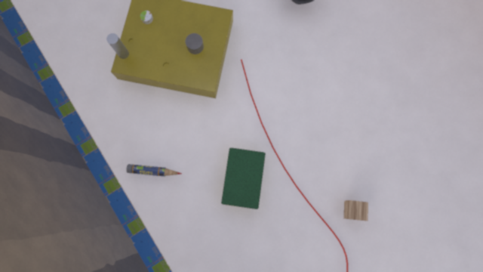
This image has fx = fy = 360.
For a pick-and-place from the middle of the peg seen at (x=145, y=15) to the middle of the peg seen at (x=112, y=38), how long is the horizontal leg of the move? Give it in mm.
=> 90
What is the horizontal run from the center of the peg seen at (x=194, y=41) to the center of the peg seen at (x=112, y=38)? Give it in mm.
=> 146
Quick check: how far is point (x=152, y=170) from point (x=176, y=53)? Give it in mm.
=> 242
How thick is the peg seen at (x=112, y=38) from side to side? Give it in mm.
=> 22
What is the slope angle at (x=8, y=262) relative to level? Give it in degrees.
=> 90
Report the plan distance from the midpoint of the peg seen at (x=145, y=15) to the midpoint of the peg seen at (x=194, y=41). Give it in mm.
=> 118
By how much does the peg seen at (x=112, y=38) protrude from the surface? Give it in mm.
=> 68
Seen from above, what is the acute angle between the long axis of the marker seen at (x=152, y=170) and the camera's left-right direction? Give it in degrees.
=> 5
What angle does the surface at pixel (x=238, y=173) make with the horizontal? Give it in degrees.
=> 0
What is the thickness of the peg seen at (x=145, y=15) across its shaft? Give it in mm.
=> 23
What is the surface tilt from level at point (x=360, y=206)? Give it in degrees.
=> 0
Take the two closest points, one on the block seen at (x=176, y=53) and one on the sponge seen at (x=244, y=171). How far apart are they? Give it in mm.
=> 114
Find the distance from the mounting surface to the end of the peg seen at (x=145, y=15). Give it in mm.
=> 12
